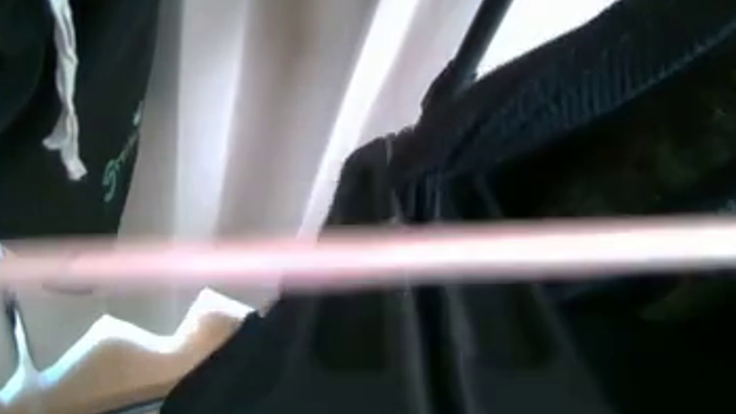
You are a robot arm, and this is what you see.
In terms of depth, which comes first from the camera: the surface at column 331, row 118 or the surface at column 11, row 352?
I'd say the surface at column 331, row 118.

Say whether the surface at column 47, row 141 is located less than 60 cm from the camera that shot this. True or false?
True.

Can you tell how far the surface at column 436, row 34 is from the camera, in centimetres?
The surface at column 436, row 34 sits about 73.7 cm away.

